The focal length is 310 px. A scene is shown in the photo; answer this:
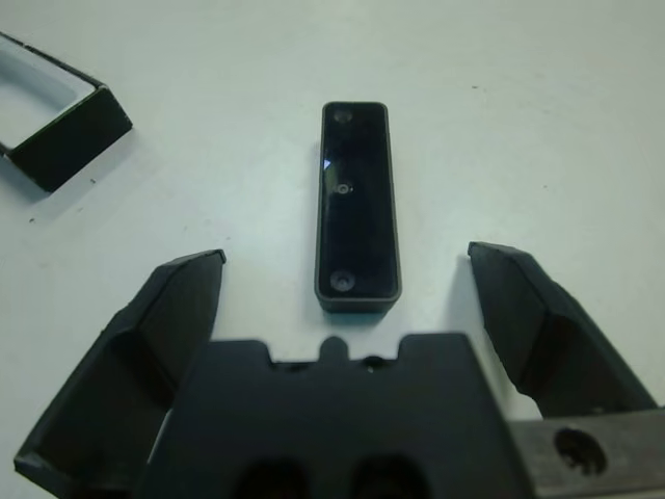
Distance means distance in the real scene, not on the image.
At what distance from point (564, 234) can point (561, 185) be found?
2.5 cm

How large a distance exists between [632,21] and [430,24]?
0.463ft

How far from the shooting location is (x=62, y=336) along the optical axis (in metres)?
0.105

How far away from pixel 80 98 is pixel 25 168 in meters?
0.036

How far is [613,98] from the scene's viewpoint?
0.158 m

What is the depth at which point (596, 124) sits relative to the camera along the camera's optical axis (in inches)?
5.88

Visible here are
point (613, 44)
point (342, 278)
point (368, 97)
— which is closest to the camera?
point (342, 278)

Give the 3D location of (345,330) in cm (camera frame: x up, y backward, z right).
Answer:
(-2.2, -10.7, 0.1)

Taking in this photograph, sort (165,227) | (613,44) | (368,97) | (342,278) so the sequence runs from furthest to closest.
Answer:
(613,44) → (368,97) → (165,227) → (342,278)

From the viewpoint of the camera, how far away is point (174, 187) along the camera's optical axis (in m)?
0.132

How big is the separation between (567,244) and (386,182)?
7.7 centimetres

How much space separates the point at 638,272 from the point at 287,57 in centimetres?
19.4

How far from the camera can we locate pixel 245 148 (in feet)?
0.464

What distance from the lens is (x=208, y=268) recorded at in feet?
0.341

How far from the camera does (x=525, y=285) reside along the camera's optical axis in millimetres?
82

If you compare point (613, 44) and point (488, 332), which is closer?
point (488, 332)

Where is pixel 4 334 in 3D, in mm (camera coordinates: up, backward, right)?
(-24, -105, -120)

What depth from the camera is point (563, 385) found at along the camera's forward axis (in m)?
0.073

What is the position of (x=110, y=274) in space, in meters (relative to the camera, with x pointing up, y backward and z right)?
(-0.003, -0.114, -0.087)

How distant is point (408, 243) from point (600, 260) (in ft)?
0.243

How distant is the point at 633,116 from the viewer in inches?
6.00

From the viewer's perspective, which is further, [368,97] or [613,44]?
[613,44]
